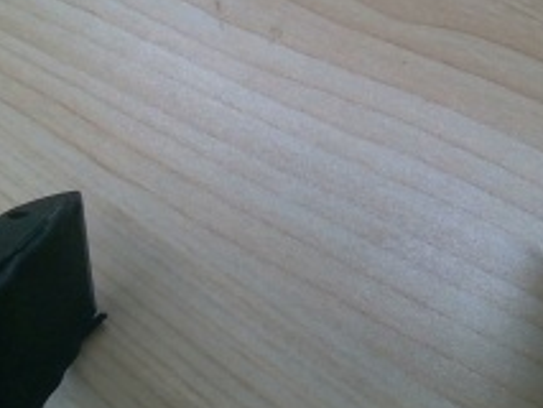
What distance is the surface at column 141, row 103 from the camera at, in cm? Answer in a sentence.
Answer:
The z-distance from the camera to the surface at column 141, row 103 is 12cm.
From the camera's point of view, is the surface at column 59, row 182 more than 19cm away?
Answer:
no
How far does the surface at column 503, row 113 lie from the point of view of this shot, in cm? Answer in a sentence.
Answer:
Measured from the camera, the surface at column 503, row 113 is 12cm away.
What's the range from the camera to the surface at column 528, row 82, in cm? Answer in a sentence.
Answer:
The distance from the camera to the surface at column 528, row 82 is 12cm.
